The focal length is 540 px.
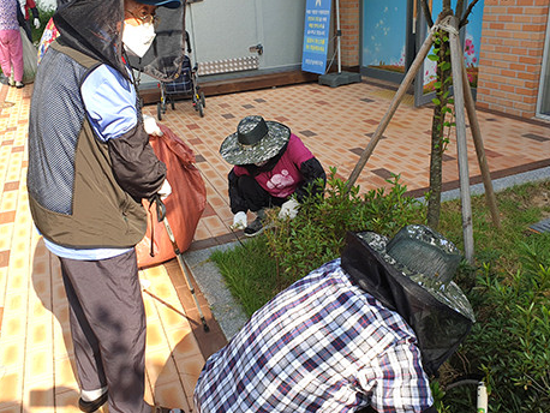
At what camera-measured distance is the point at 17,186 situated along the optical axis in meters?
5.62

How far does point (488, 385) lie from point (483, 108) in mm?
5661

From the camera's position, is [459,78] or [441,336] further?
[459,78]

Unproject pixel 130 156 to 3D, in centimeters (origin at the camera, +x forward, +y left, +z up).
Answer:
(201, 54, 19)

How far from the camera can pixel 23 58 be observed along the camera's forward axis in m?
10.3

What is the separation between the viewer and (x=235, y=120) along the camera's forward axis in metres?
7.52

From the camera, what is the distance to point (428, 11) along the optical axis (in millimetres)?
3040

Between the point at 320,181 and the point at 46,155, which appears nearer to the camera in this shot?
the point at 46,155

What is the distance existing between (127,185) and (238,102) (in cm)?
660

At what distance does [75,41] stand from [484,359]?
2.03 meters

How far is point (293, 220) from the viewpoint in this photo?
11.2ft

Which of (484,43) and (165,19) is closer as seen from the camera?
(165,19)

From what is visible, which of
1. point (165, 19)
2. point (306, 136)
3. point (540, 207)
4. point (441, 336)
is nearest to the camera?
point (441, 336)

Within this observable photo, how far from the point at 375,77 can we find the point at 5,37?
6.71m

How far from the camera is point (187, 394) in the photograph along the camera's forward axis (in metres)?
2.76

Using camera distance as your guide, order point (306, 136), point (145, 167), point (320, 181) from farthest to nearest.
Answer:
1. point (306, 136)
2. point (320, 181)
3. point (145, 167)

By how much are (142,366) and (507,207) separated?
3.25m

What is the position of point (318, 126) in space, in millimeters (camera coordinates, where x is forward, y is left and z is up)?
(6958, -562, 1029)

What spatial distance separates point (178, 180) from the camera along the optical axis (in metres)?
3.65

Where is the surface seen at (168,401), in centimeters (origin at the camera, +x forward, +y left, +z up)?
(272, 54, -98)

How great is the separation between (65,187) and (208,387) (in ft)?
3.01

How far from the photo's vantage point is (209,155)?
6.17m

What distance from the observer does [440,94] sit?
10.2 feet
